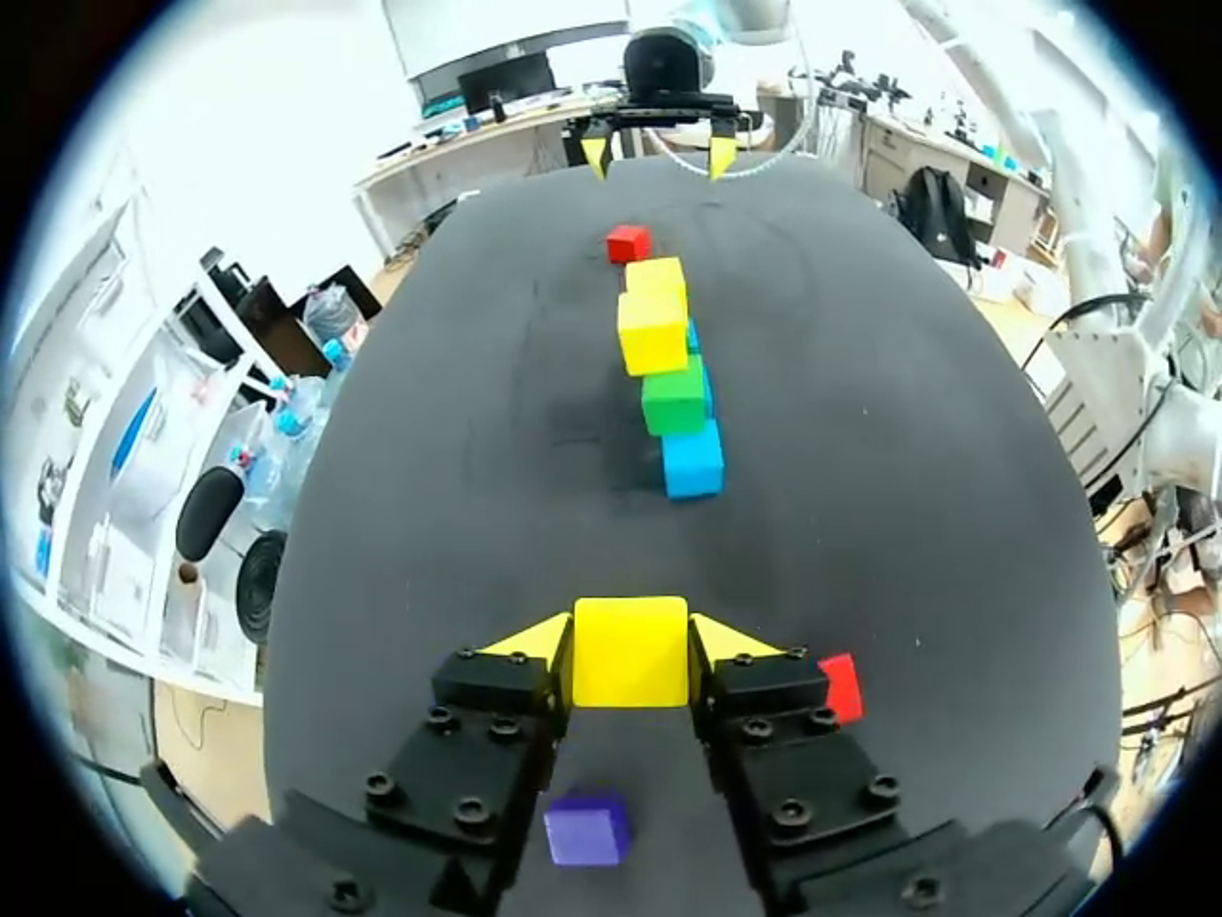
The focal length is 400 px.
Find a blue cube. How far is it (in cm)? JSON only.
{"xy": [694, 467], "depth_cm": 20.1}
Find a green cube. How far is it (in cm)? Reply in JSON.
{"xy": [673, 396], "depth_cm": 18.8}
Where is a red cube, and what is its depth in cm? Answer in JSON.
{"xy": [625, 239], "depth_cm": 33.7}
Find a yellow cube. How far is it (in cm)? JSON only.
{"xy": [631, 640], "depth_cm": 9.6}
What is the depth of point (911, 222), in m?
1.23
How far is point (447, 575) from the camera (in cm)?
21.9
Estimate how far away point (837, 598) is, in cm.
18.3
